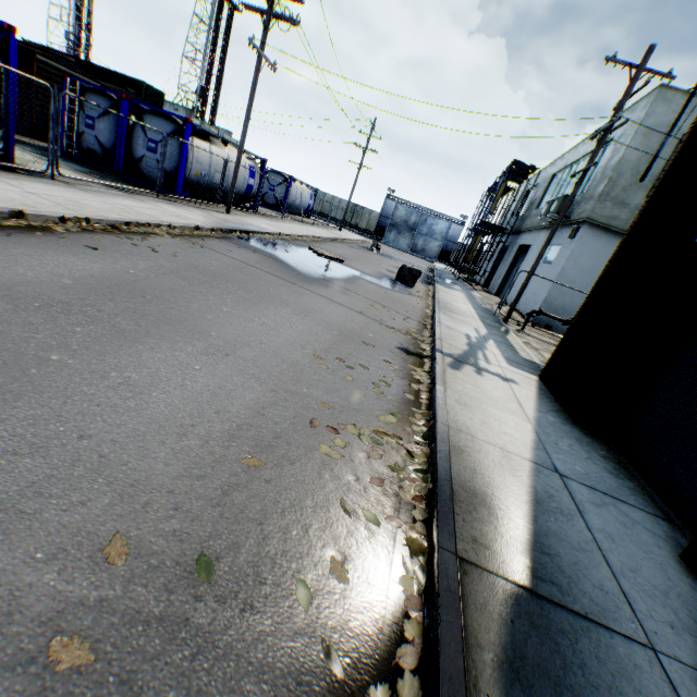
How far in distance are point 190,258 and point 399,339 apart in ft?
16.1

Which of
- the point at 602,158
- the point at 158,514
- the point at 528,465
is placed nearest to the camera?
the point at 158,514

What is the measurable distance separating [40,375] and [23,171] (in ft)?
31.9

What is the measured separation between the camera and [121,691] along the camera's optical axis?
4.69ft

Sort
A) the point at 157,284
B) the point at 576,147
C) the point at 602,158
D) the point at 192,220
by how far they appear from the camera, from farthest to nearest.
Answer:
the point at 576,147
the point at 602,158
the point at 192,220
the point at 157,284

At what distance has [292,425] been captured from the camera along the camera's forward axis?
3.45m

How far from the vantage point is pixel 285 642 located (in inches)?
70.1

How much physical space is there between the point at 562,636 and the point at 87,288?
599 centimetres

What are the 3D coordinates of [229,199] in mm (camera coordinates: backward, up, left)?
(-15391, 6565, 5266)

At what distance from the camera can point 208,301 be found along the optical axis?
18.8ft

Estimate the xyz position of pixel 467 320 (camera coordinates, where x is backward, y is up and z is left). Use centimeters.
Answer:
(-1162, 93, -398)

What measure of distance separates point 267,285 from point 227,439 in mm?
5375

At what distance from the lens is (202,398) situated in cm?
336

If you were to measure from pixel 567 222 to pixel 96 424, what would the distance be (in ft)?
65.5

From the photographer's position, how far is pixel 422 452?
3.73 metres

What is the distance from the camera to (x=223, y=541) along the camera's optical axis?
214 cm

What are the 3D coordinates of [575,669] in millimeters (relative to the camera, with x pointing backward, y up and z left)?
(-1959, -1803, -1276)

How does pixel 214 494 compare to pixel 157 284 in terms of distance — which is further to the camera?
pixel 157 284

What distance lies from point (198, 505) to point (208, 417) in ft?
3.16

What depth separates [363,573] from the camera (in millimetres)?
2270

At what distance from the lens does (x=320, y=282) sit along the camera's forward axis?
1010cm

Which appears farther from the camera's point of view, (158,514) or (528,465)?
(528,465)

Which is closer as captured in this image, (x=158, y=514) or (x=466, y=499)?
(x=158, y=514)
